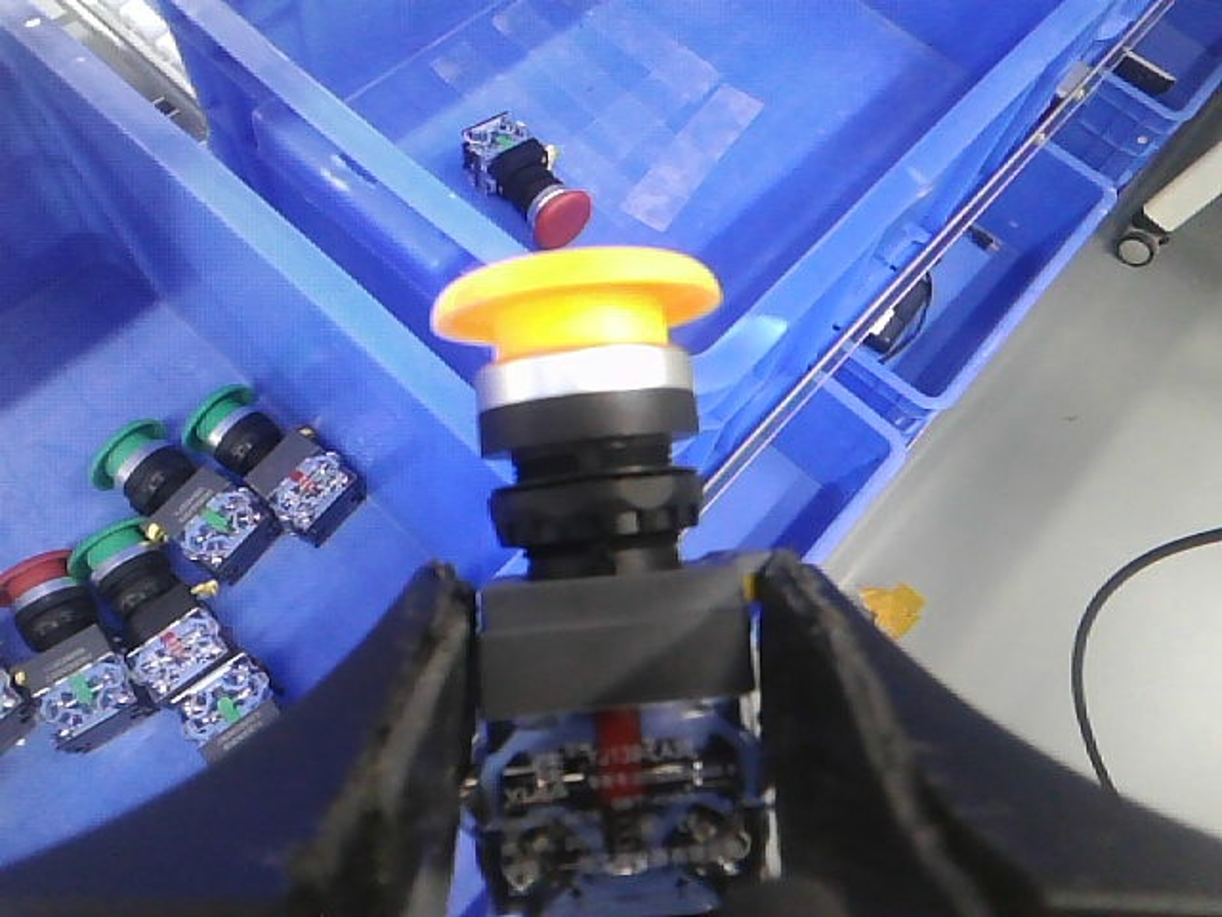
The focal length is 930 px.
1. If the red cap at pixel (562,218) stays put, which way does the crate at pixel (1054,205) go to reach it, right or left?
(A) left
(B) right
A
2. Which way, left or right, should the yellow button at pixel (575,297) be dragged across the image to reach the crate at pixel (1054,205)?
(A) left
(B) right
B
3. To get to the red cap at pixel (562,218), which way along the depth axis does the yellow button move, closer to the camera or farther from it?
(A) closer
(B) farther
B
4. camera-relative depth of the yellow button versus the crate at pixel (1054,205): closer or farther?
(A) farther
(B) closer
B
